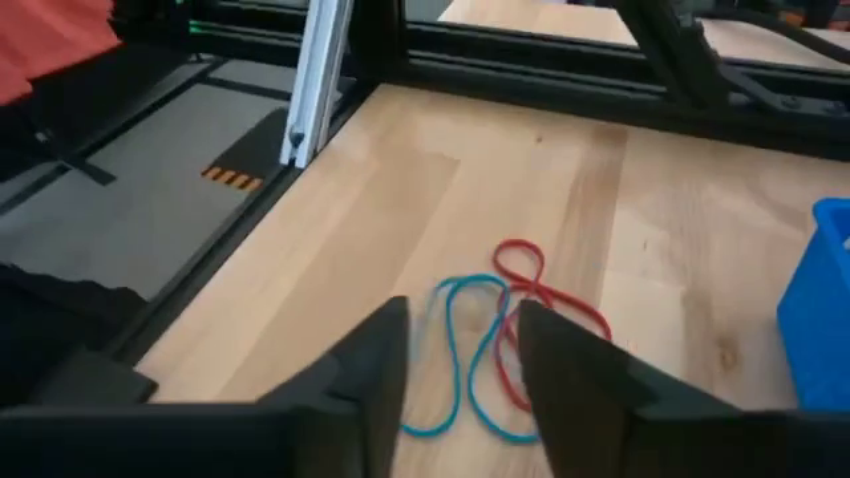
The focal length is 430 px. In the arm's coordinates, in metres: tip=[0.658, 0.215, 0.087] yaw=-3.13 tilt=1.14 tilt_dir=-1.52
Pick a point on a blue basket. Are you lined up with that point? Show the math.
Blue basket: pixel (813, 312)
Where the gripper would land if lowered straight down: (471, 429)
Gap right in the image ~ 0.124 m
Gap up in the image ~ 0.025 m
Image right, in the arm's axes = (cos(yaw), sin(yaw)) = (cos(-3.13), sin(-3.13)) = (-1.000, -0.012)
Image up, in the arm's axes = (-sin(yaw), cos(yaw)) = (0.012, -1.000)
Move = gap right * image right + gap up * image up = 0.124 * (-1.000, -0.012) + 0.025 * (0.012, -1.000) = (-0.124, -0.026) m
New position = tip + move = (0.658, 0.215) + (-0.124, -0.026) = (0.534, 0.189) m
Distance to move = sqrt((-0.124)**2 + (-0.026)**2) = 0.127 m
Lined up (within 0.02 m)? 0.127 >= 0.02, so no
